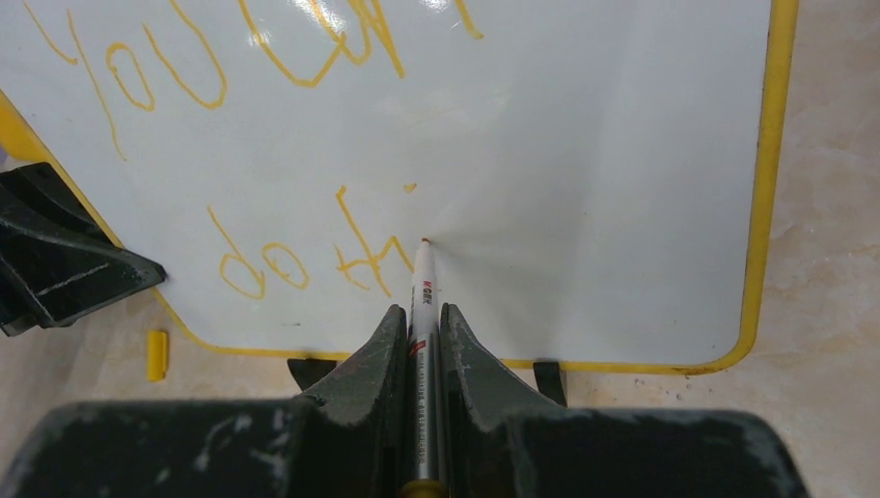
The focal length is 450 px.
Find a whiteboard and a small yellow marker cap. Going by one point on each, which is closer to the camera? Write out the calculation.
Whiteboard: pixel (282, 135), depth: about 19.7 cm
Small yellow marker cap: pixel (157, 336), depth: about 37.1 cm
Compare the depths: 19.7 < 37.1
Answer: whiteboard
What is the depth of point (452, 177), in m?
0.184
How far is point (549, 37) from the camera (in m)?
0.142
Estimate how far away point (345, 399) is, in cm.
7.5
